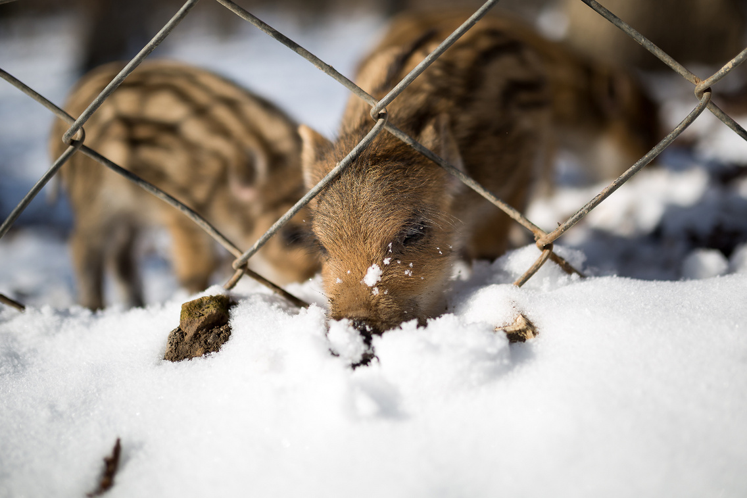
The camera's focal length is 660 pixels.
Tell me how far it is between the dirt clump in snow at (200, 328) and the small stick in snow at (108, 471).
[A] 10.5 cm
[B] 38.3 cm
[C] 73.4 cm
[D] 20.0 cm
Answer: A
From the camera's viewpoint, is the small stick in snow at (108, 471) closer in than the dirt clump in snow at (200, 328)?
[A] Yes
[B] No
Answer: A
What's the distance between the surface at (434, 411) and the surface at (81, 348)?
[A] 25.2 cm
[B] 42.6 cm
[C] 14.8 cm
[D] 72.2 cm
Answer: A
Looking at this photo, would you say the surface at (434, 411) is nearer to the camera than the surface at (81, 348)?
[A] No
[B] Yes
Answer: B
Taking depth into account, what's the distance between the surface at (281, 398) and the surface at (449, 366)?
[A] 4.2 cm
[B] 10.0 cm
[C] 2.8 cm
[D] 6.5 cm
Answer: B
